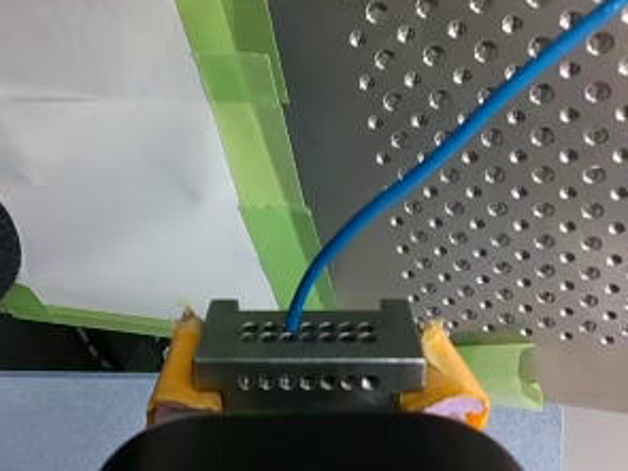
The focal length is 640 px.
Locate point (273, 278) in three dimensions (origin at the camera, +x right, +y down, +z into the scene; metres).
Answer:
(-0.026, 0.027, 0.402)

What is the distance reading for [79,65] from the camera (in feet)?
1.11

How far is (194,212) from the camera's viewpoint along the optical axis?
15.08 inches

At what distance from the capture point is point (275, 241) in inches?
14.81

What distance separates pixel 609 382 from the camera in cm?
36.9

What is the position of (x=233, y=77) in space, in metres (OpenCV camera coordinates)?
(-0.038, -0.074, 0.302)

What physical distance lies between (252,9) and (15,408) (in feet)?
1.38

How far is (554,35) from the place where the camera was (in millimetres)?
241

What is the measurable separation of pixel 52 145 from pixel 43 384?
218mm

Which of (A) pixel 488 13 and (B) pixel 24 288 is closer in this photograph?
(A) pixel 488 13

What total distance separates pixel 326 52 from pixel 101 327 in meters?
0.36

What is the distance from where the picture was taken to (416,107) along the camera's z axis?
0.28m

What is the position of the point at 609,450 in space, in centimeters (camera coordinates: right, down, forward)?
(20.4, 14.8, 44.5)

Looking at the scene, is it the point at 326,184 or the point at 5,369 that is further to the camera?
the point at 5,369

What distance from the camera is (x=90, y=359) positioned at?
935mm

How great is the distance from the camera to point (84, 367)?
3.028 feet

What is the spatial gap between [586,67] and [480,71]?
0.127 ft

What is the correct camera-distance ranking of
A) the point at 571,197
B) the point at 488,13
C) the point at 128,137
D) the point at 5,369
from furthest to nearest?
the point at 5,369 → the point at 128,137 → the point at 571,197 → the point at 488,13

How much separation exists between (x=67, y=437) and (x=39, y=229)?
185 mm

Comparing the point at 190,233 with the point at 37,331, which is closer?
the point at 190,233

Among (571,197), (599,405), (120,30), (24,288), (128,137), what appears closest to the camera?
(571,197)

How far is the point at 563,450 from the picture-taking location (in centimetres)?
47.0

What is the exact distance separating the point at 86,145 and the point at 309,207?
0.475 ft
